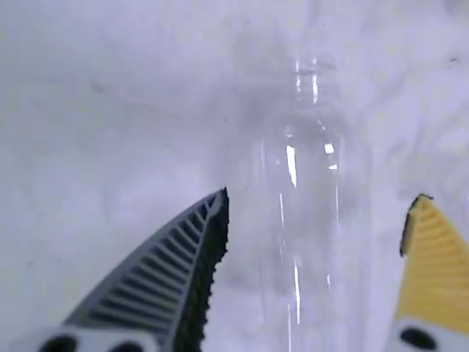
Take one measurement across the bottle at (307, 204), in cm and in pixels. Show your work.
Physical size ≈ 4.5 cm
Endpoints: (256, 206), (363, 202)
Size in pixels = √((363 − 256)² + (206 − 202)²) = 107 px
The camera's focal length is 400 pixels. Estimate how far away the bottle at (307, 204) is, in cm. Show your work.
Distance = focal length × physical size ÷ size in pixels = 400 × 4.5 ÷ 107 = 16.8 cm
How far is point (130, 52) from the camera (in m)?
0.150
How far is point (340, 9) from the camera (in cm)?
14.7
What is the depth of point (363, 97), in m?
0.155
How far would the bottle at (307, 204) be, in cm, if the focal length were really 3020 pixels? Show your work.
Distance = focal length × physical size ÷ size in pixels = 3020 × 4.5 ÷ 107 = 127.0 cm
